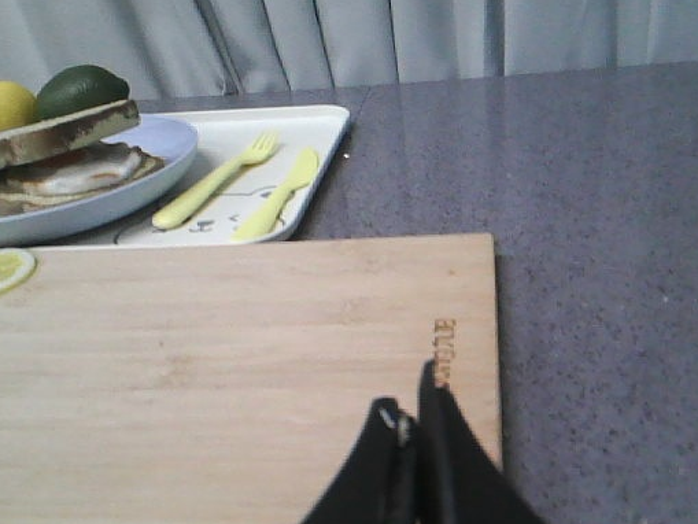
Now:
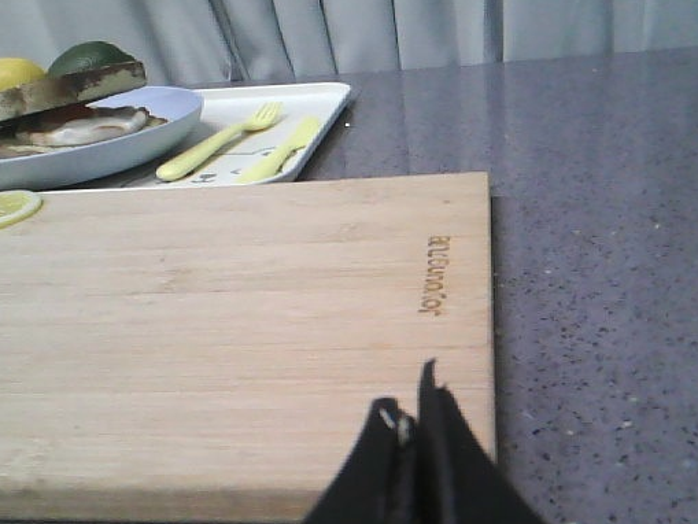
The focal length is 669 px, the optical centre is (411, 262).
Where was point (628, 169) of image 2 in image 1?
[635, 221]
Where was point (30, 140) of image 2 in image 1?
[22, 189]
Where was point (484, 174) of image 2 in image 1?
[488, 237]
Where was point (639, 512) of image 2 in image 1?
out of view
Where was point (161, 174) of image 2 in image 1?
[157, 223]
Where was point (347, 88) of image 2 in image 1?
[346, 113]
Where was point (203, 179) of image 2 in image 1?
[201, 227]
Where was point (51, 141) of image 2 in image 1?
[43, 191]
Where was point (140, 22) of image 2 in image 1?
[131, 35]
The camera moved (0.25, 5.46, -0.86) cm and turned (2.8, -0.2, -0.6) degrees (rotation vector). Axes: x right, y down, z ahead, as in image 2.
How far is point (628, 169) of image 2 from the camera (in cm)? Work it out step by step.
Match in image 1: (635, 221)
Lens distortion: small
With the camera's turn undone = (635, 221) rotated by (-2.8, 0.2, 0.6) degrees = (637, 256)
Disparity in y = 256 - 169 = 87 px
Pixels from centre = 256 - 262 = -6 px
Depth = (focal length · move down - pixels from centre · move ahead) / disparity = (669 · 5.46 - (-6) · (-0.86)) / 87 = (3652.74 - 5.16) / 87 = 3647.58 / 87 = 41.9 cm
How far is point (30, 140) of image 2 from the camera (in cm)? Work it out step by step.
Match in image 1: (22, 189)
Lens distortion: small
With the camera's turn undone = (22, 189) rotated by (-2.8, 0.2, 0.6) degrees = (27, 218)
Disparity in y = 218 - 140 = 78 px
Pixels from centre = 218 - 262 = -44 px
Depth = (focal length · move down - pixels from centre · move ahead) / disparity = (669 · 5.46 - (-44) · (-0.86)) / 78 = (3652.74 - 37.84) / 78 = 3614.9 / 78 = 46.3 cm
